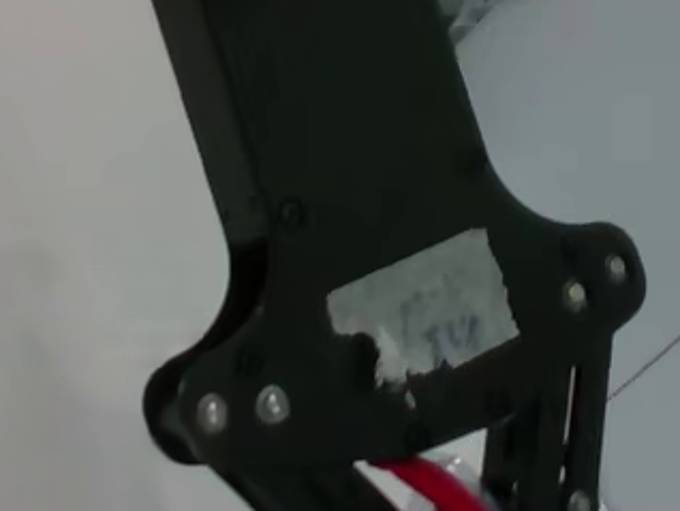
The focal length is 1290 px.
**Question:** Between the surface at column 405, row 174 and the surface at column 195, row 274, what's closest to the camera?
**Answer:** the surface at column 405, row 174

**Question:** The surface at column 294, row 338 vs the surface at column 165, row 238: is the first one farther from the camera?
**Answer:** no

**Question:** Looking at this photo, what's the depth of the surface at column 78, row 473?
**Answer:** approximately 352 mm

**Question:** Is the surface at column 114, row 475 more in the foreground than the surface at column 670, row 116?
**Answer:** yes

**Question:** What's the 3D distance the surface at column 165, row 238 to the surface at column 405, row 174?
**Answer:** approximately 279 mm

